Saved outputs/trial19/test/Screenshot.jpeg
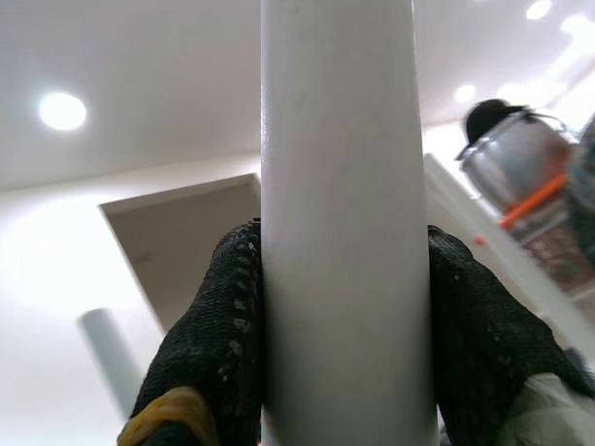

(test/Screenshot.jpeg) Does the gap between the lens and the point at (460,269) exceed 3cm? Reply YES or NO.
YES
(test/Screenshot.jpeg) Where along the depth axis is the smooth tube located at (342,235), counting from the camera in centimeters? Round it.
About 7cm
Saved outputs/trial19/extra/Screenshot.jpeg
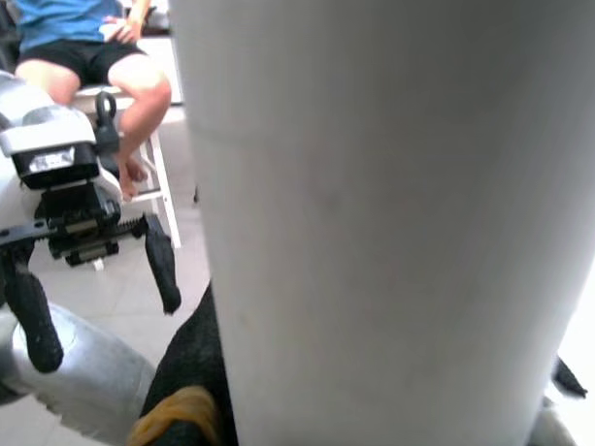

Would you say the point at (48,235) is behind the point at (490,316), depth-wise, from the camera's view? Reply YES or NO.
YES
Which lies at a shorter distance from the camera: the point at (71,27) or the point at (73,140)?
The point at (73,140)
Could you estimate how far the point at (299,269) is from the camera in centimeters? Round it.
About 4cm
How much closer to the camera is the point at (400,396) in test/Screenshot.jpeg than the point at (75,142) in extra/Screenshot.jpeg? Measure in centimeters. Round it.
17cm
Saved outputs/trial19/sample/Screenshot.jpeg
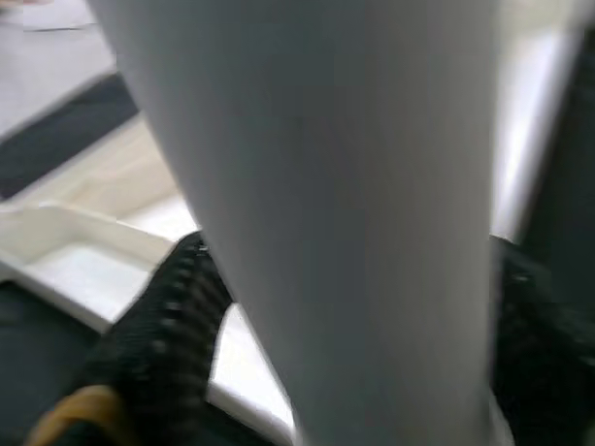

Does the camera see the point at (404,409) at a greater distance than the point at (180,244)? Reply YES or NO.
NO
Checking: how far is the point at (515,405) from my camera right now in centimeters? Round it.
About 6cm
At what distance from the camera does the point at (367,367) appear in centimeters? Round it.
About 6cm
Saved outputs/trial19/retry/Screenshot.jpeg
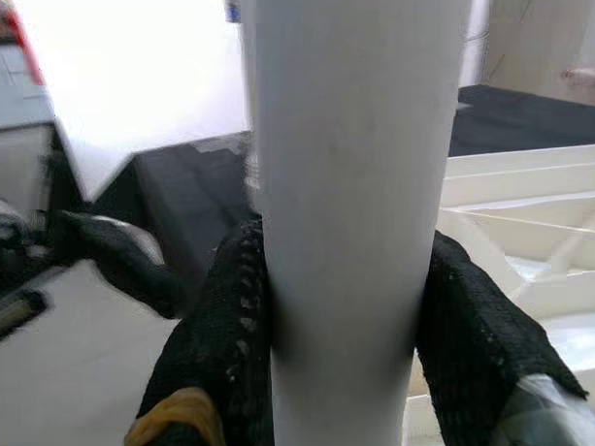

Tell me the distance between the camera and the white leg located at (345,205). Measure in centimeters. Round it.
About 6cm
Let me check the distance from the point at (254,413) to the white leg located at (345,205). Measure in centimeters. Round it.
About 4cm
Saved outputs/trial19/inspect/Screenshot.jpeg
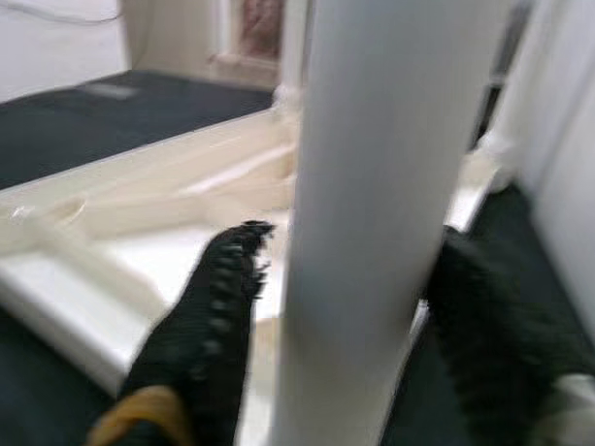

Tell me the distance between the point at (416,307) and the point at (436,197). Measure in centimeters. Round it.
About 3cm
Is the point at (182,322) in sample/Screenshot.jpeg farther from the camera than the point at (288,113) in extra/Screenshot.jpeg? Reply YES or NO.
YES
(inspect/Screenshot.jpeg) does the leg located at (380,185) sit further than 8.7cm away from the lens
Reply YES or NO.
NO
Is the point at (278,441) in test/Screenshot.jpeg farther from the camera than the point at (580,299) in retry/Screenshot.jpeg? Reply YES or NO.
NO
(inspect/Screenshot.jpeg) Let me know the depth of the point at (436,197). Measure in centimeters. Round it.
About 7cm
